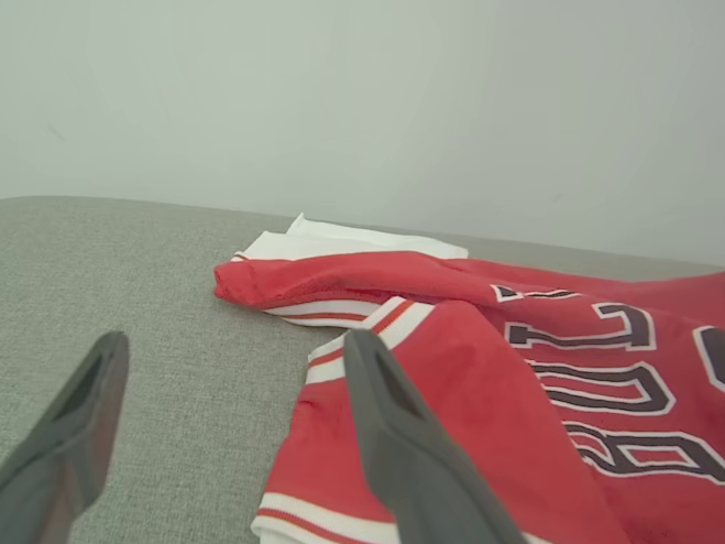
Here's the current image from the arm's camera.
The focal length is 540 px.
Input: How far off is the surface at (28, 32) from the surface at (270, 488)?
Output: 0.59 m
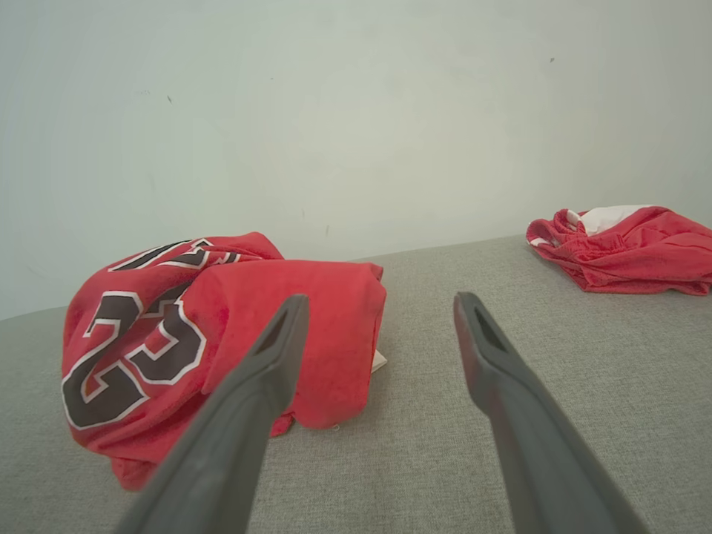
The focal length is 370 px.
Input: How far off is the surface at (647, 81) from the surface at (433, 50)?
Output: 0.33 m
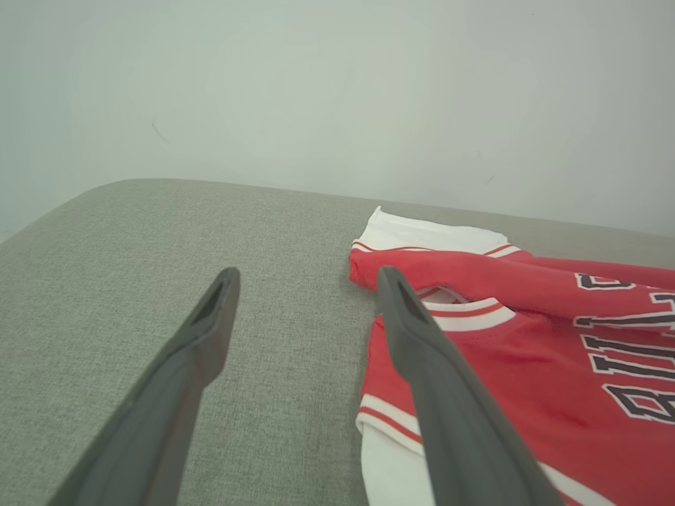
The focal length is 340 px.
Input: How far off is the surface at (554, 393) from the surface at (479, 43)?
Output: 0.52 m
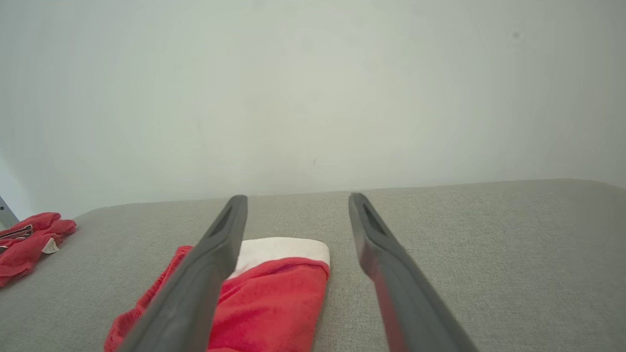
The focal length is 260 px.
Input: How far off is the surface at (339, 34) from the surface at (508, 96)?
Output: 0.34 m
